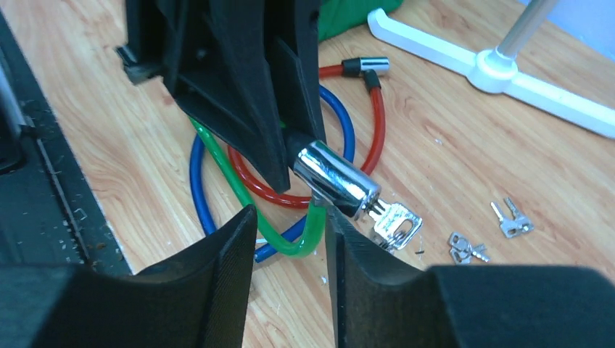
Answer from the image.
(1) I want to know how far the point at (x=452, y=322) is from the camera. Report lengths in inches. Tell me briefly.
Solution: Looks like 1.2 in.
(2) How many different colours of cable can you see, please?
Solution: Three
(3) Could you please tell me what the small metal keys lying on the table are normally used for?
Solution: Opening locks
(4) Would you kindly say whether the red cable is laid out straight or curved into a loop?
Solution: Curved into a loop
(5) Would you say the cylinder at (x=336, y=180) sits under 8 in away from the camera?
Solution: Yes
